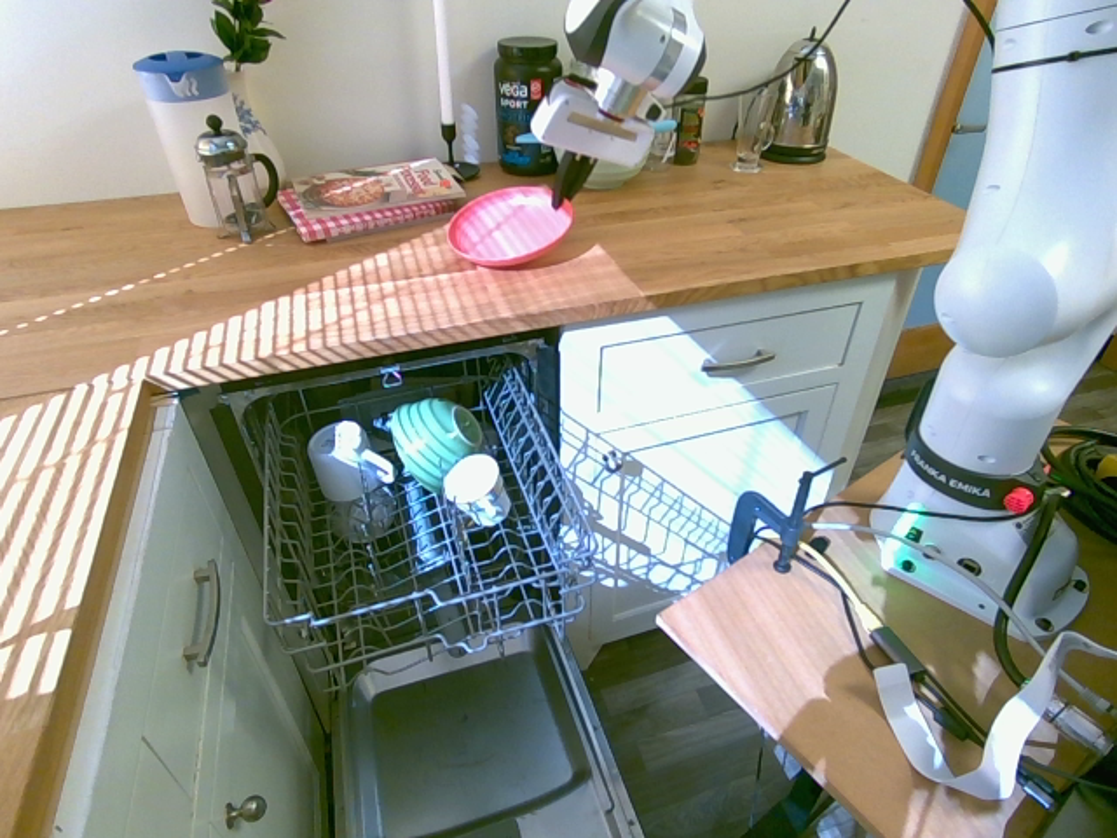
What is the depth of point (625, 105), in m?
0.949
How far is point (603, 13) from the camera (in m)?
0.772
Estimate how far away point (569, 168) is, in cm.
102.2
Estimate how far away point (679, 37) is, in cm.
81.9
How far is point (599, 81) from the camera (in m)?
0.933
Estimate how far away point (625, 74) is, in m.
0.846
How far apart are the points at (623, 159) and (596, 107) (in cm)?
11.3
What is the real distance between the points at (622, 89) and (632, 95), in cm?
1.8
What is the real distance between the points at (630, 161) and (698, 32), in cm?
24.8
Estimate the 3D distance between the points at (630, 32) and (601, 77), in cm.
13.6
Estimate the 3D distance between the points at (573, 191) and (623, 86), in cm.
17.5
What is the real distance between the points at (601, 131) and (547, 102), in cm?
9.9
